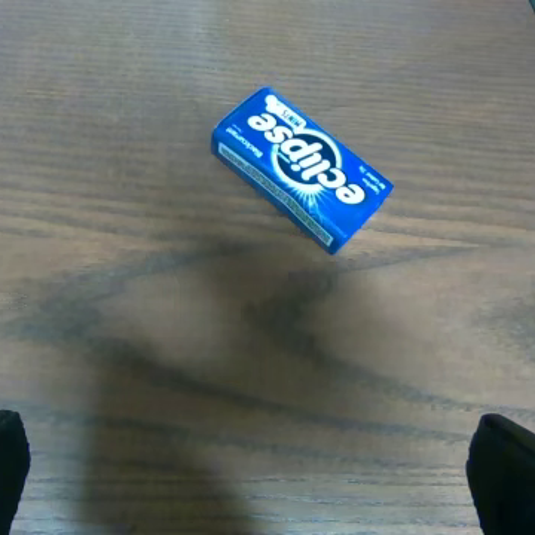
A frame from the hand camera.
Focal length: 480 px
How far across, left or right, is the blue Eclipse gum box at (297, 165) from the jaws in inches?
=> Right 0.9 inches
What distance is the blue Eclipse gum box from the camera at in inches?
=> 8.2 inches
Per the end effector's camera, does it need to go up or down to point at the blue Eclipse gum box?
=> Up
